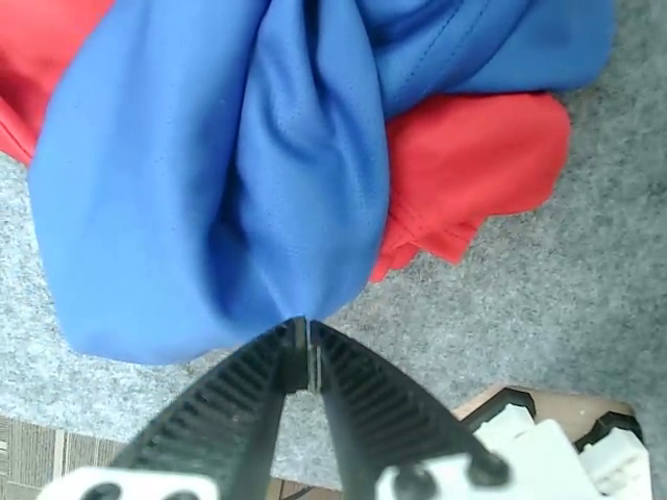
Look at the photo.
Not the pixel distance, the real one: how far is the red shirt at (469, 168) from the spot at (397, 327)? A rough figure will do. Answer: Around 9 cm.
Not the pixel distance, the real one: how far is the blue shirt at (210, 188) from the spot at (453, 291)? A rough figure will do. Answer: Around 13 cm.
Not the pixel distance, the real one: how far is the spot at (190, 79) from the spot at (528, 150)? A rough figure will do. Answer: Around 11 cm.
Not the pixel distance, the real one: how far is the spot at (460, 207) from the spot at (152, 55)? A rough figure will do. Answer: Around 10 cm.
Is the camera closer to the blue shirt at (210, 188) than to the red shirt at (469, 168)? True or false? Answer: True.
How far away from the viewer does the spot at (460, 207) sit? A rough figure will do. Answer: Around 16 cm.
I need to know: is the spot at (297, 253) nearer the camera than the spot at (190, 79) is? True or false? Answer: False.
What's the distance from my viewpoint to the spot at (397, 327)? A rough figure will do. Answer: Around 22 cm.
